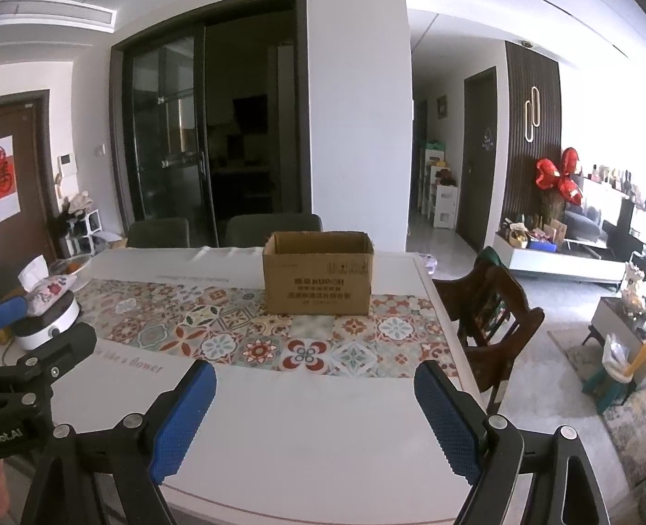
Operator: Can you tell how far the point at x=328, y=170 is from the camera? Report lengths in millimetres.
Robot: 1615 mm
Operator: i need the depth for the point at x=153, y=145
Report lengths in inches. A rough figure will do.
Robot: 68 in
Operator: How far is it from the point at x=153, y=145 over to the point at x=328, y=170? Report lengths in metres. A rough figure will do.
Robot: 1.36 m
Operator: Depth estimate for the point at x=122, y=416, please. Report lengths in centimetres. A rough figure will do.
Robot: 34 cm
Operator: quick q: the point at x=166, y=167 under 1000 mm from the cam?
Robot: no
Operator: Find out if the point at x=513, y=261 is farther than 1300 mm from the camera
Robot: yes
